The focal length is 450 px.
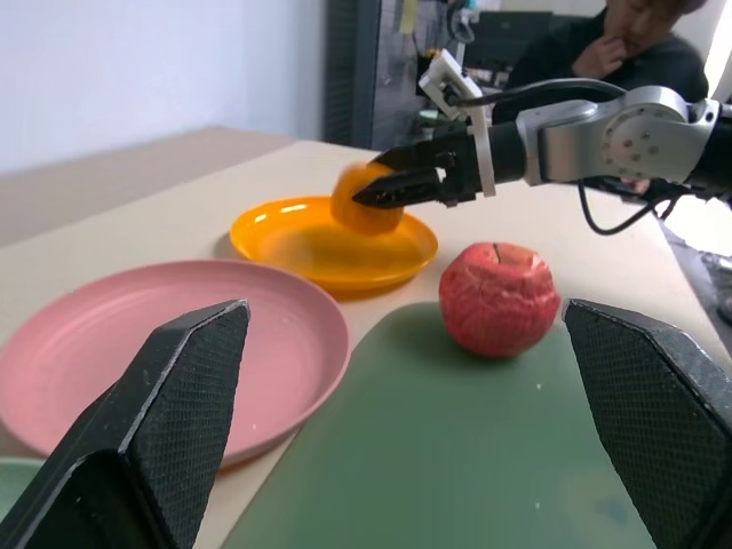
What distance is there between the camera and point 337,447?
23.2cm

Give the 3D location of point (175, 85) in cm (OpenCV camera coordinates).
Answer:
(-33.2, -33.4, 78.0)

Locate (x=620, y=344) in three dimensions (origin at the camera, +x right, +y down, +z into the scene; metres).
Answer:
(0.045, 0.012, 0.079)

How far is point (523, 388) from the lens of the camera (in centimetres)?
28.2

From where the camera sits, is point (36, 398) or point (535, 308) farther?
point (535, 308)

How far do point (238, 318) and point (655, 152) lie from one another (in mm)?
342

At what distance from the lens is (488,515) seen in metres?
0.204

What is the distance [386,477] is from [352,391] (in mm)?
61

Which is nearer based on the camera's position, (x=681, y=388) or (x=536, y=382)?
(x=681, y=388)

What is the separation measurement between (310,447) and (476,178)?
9.47 inches

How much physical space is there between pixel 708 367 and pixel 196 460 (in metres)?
0.080

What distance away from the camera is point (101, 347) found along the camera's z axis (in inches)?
11.04

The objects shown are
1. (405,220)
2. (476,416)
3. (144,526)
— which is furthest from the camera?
(405,220)

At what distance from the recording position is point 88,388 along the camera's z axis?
24.9cm

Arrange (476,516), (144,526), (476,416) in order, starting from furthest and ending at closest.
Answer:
(476,416) → (476,516) → (144,526)

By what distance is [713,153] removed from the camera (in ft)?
1.014

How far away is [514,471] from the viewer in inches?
8.89

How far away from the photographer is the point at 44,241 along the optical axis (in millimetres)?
411

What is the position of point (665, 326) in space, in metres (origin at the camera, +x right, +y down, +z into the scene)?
(0.050, 0.008, 0.074)

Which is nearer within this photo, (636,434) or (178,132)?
(636,434)

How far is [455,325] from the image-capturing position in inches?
11.63

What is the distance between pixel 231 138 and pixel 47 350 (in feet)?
2.088

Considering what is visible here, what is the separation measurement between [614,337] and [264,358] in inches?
9.28
